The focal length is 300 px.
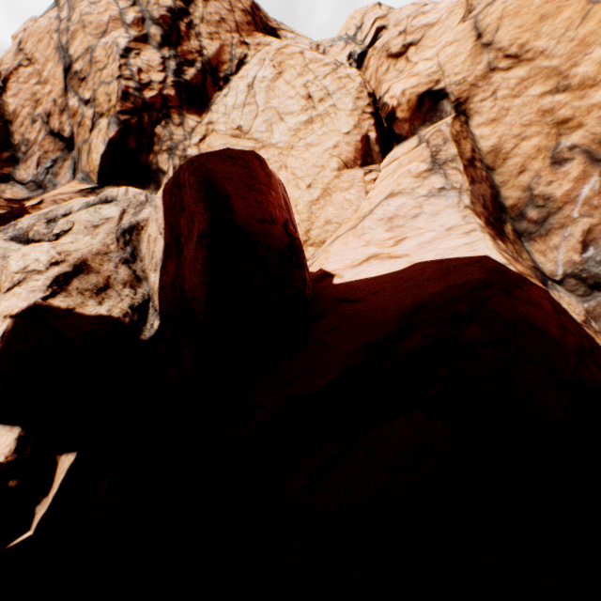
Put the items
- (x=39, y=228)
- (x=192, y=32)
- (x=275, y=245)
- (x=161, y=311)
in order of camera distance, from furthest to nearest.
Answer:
(x=192, y=32) > (x=39, y=228) > (x=161, y=311) > (x=275, y=245)

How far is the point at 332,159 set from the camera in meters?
14.4

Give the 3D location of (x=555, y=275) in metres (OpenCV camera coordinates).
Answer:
(9.45, -0.92, 11.14)

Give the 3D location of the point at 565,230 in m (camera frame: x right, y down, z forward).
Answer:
(9.90, -2.61, 11.21)

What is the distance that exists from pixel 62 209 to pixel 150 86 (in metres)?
11.2

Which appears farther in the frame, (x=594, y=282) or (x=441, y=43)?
(x=441, y=43)

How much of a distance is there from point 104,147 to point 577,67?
21.0 meters

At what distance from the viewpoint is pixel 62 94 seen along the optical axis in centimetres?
1752

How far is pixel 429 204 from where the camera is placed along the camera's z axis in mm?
10273

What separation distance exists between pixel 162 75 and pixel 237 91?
4.05m

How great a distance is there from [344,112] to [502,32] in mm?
7444

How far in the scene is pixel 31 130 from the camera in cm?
1834

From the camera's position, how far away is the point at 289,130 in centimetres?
1678

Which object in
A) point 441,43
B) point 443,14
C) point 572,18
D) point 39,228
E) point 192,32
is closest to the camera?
point 39,228

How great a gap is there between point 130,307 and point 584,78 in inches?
684

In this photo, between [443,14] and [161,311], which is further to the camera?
[443,14]

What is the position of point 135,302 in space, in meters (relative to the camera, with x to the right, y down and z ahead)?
(-3.45, 0.05, 6.29)

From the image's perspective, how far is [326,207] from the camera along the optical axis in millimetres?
12758

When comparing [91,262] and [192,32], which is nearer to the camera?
[91,262]

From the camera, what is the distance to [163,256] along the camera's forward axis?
6.02 m

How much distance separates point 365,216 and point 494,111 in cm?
795

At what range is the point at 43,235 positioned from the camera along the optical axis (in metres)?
8.97

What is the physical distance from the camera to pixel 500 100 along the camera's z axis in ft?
41.8
